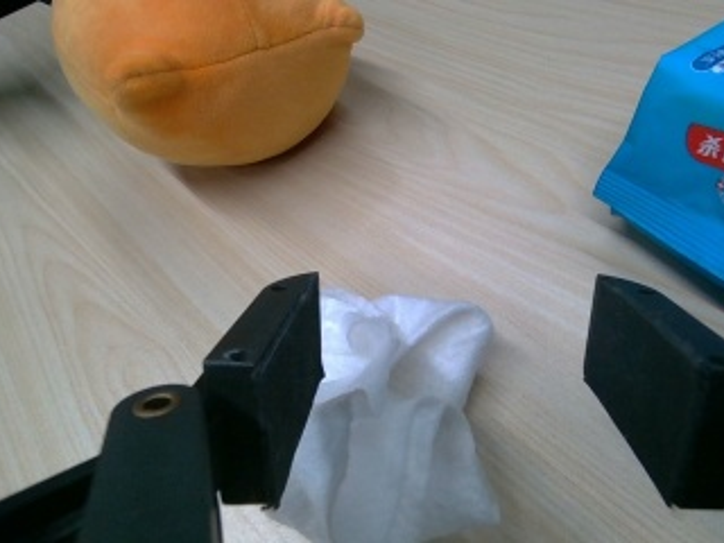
the spot at pixel (x=514, y=105) camera range	24.7 centimetres
the spot at pixel (x=261, y=483)–the spot at pixel (x=578, y=218) distance	16.5 centimetres
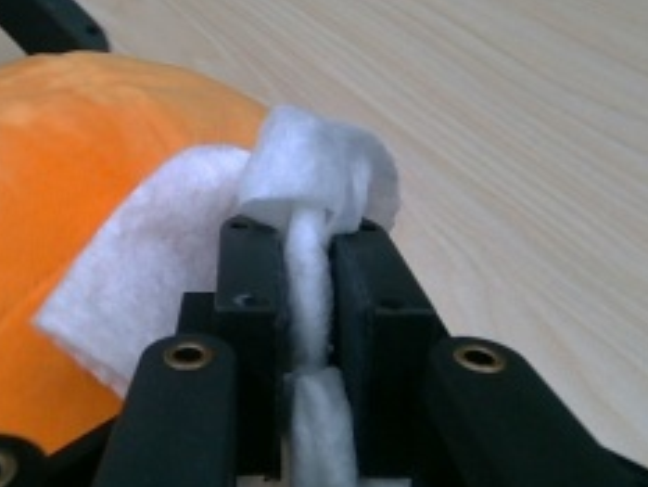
the spot at pixel (x=279, y=385) camera range	7.8 centimetres
the spot at pixel (x=624, y=304)–the white wipe at (x=204, y=246) distance	17.0 centimetres
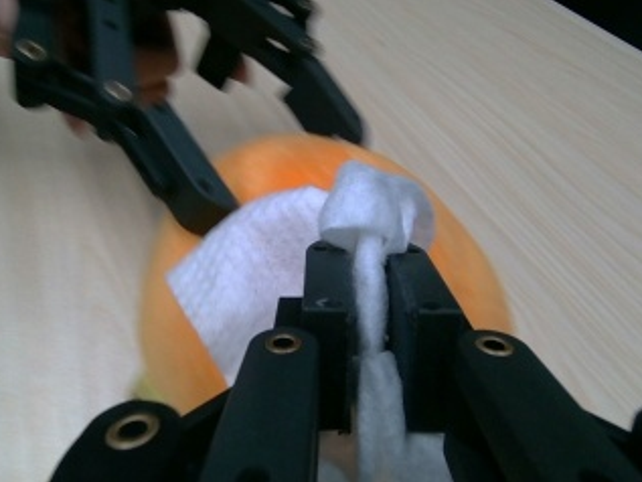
the white wipe at (x=264, y=262) camera range	9.7 centimetres
the white wipe at (x=264, y=262)–the spot at pixel (x=547, y=266) distance	20.9 centimetres
